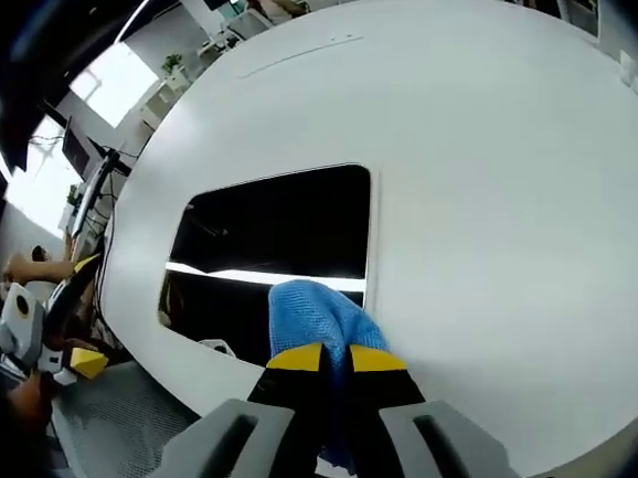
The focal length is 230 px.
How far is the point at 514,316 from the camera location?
3.80 inches

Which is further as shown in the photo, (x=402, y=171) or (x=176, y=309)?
(x=176, y=309)

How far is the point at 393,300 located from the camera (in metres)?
0.130

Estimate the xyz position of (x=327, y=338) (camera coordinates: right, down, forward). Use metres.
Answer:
(0.004, 0.046, 0.101)

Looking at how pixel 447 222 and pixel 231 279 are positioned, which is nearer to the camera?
pixel 447 222

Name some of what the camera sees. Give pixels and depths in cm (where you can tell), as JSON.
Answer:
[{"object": "mirror", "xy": [277, 239]}, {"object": "white table", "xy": [487, 172], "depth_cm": 13.5}, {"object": "blue cleaning cloth", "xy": [312, 316], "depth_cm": 10.7}]

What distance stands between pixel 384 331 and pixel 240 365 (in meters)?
0.109

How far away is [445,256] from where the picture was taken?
0.421 ft

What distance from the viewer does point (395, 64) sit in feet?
0.750

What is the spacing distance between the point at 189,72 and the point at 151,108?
4.004 feet

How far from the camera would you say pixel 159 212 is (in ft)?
0.953

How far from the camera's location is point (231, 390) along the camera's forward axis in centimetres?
14.4

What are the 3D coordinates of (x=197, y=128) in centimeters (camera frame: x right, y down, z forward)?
(-23.3, -21.1, 36.3)

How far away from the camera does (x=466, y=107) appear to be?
16.4cm

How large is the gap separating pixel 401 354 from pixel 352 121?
0.201 m

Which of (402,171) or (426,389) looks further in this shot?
(402,171)

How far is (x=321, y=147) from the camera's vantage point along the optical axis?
202 millimetres

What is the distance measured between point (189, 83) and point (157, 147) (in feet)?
10.108
